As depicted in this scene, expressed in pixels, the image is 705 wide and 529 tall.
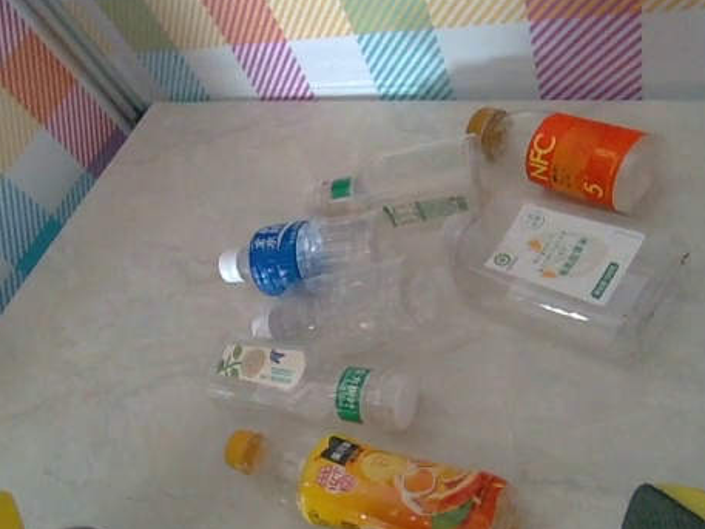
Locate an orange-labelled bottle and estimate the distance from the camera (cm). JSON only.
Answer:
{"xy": [568, 158], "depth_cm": 46.5}

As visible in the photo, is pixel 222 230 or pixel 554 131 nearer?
pixel 554 131

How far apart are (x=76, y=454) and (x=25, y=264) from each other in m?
0.371

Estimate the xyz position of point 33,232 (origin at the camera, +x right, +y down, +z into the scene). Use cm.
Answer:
(-44.2, -4.5, 81.2)

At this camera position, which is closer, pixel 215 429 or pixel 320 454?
pixel 320 454

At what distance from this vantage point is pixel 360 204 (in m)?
0.529

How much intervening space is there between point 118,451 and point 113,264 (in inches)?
9.56

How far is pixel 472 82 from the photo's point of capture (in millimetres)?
614

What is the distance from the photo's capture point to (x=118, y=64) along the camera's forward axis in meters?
0.837

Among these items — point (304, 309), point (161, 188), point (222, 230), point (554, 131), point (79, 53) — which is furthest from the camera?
point (79, 53)

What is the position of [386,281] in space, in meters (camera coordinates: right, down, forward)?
(0.024, 0.013, 0.447)

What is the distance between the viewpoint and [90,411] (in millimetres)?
571

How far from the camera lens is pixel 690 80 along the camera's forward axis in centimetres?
51.9

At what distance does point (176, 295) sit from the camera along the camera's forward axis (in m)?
0.619

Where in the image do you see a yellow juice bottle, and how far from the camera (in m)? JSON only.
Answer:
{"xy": [398, 503], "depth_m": 0.354}

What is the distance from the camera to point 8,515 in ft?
0.278

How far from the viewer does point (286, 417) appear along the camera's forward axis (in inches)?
19.13

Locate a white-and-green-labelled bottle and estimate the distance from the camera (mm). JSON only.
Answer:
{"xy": [313, 380], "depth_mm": 433}

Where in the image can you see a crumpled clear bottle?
[360,313]

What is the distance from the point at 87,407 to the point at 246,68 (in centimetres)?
43.2

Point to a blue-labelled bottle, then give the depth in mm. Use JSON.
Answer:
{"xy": [292, 250], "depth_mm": 507}

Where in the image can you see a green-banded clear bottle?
(398, 196)

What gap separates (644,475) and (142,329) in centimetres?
46.3
